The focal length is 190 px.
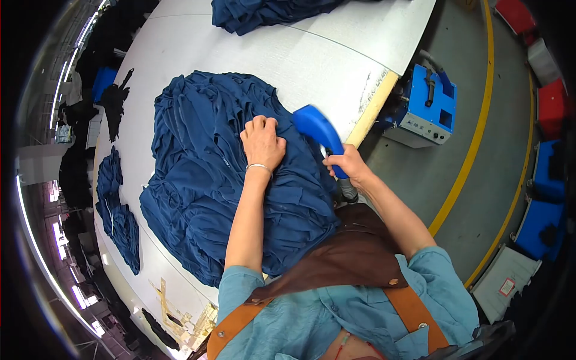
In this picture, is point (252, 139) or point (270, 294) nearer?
point (270, 294)

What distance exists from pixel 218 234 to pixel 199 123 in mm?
303

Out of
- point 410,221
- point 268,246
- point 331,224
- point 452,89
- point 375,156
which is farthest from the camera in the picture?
point 375,156

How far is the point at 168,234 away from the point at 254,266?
503 mm

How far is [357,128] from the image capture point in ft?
1.577

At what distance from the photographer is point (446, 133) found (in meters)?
0.651

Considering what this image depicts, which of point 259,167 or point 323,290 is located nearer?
point 323,290

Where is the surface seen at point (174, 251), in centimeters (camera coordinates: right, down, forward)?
(-52.2, 32.4, 59.8)

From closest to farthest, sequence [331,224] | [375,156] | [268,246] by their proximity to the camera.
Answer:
[268,246] → [331,224] → [375,156]

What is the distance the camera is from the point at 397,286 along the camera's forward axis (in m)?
0.187

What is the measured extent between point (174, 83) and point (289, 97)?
16.82 inches

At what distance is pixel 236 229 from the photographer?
0.348 metres

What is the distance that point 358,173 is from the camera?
0.379 meters

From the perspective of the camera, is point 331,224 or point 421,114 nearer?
point 331,224

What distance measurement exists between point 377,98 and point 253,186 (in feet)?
1.338

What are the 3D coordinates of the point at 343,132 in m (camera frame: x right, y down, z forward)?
(0.127, -0.117, 0.493)

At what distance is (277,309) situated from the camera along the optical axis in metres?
0.212

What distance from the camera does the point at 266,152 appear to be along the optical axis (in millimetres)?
379

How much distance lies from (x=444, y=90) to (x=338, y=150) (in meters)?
0.745

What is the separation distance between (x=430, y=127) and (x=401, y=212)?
1.927 feet

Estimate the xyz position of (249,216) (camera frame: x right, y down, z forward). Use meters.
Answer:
(-0.095, 0.081, 0.347)

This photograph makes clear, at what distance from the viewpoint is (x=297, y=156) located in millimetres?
454

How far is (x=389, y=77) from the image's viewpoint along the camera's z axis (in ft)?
1.451
